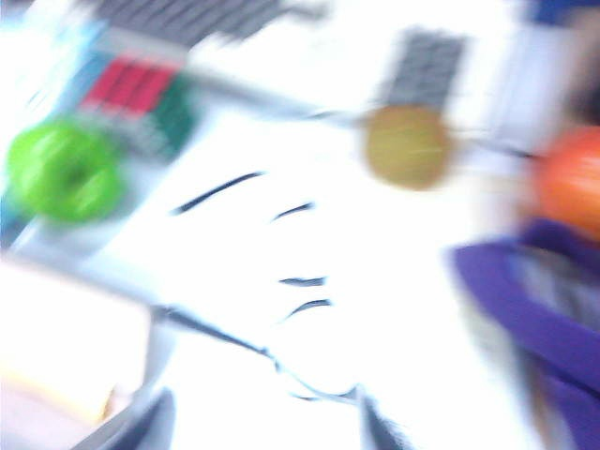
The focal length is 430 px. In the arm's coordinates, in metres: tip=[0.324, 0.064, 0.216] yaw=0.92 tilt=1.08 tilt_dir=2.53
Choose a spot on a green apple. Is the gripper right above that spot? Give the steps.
Green apple: at (66, 178)
Going straight down, the gripper lands at: (314, 443)
Offset right in the picture ~ -0.166 m
Offset up in the picture ~ 0.153 m
Picture right, in the arm's axes = (cos(yaw), sin(yaw)) = (cos(0.92), sin(0.92)) = (0.606, 0.796)
Picture up, in the arm's axes = (-sin(yaw), cos(yaw)) = (-0.796, 0.606)
Move = offset right * picture right + offset up * picture up = -0.166 * (0.606, 0.796) + 0.153 * (-0.796, 0.606) = (-0.222, -0.039) m
Target = tip + move = (0.324, 0.064) + (-0.222, -0.039) = (0.102, 0.025) m
Distance to move = sqrt((-0.222)**2 + (-0.039)**2) = 0.225 m
Lined up (within 0.02 m)? 0.225 >= 0.02, so no
